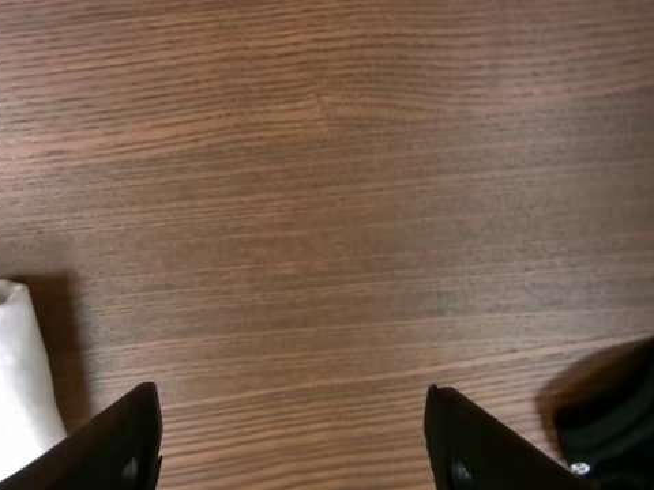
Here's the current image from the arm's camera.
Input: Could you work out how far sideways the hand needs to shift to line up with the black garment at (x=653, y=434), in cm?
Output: 17.5 centimetres to the right, roughly.
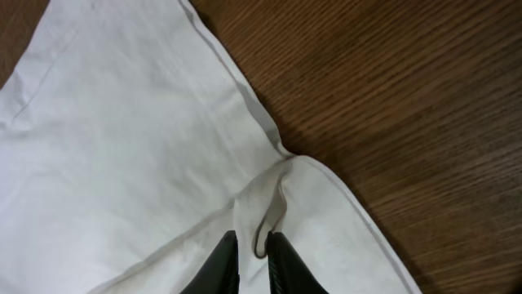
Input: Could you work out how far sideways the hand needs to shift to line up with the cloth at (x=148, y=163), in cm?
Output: 7.7 centimetres to the left, roughly.
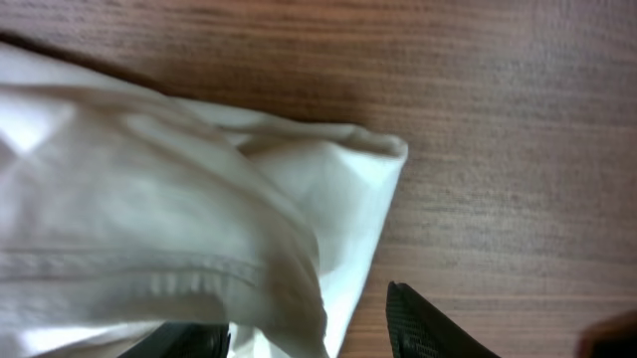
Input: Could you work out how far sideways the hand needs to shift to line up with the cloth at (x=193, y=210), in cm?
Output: 4.3 centimetres to the left, roughly.
